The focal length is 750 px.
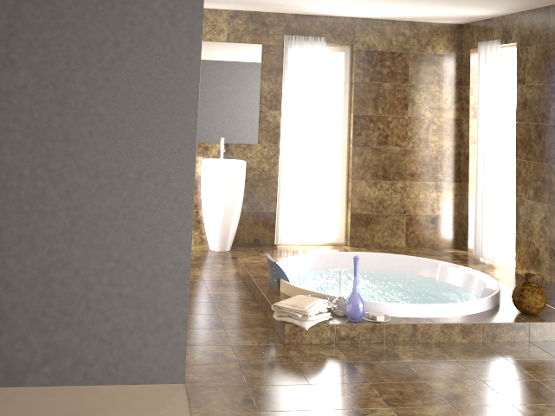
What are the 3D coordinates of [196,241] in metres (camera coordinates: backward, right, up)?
(-8.11, -0.85, -0.34)

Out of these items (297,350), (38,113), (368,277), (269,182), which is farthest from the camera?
(269,182)

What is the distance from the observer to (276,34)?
26.1 feet

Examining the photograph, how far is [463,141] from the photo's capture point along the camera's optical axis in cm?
849

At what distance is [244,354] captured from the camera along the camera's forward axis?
4840 millimetres

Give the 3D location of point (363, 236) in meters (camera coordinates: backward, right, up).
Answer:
(-8.47, 0.93, -0.29)

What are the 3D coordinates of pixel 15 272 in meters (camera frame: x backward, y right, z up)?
(-4.06, -1.37, -0.32)

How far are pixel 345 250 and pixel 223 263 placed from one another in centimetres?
153

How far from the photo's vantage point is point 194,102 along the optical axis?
4119mm

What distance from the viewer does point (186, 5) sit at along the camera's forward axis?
159 inches

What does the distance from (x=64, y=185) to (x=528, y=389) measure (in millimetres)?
2772

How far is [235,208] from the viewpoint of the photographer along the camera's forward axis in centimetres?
775

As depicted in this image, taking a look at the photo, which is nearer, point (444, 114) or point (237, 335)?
point (237, 335)

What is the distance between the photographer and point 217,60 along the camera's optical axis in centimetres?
787

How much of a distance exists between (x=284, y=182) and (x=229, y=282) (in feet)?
6.15

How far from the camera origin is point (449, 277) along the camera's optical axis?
261 inches

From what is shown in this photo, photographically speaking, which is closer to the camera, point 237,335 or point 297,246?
point 237,335

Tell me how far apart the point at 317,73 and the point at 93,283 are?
456 cm

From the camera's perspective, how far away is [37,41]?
390 centimetres

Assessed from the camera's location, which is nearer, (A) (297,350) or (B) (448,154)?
(A) (297,350)

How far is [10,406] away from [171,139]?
1494mm

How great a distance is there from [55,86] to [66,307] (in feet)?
3.80

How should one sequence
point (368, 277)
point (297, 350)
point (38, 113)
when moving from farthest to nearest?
1. point (368, 277)
2. point (297, 350)
3. point (38, 113)
